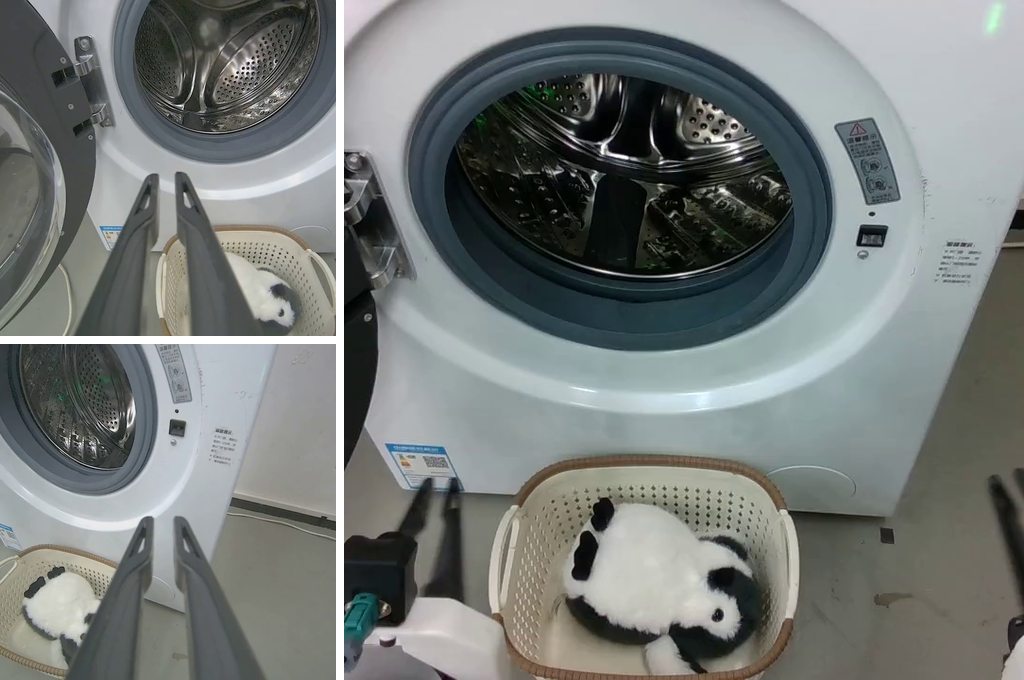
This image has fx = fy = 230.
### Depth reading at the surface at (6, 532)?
approximately 632 mm

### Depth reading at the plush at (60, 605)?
approximately 478 mm

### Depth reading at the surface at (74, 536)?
approximately 530 mm

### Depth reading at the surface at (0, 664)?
approximately 486 mm

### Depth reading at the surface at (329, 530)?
approximately 888 mm

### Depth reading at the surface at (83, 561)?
approximately 557 mm

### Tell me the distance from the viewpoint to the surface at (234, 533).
approximately 857 mm

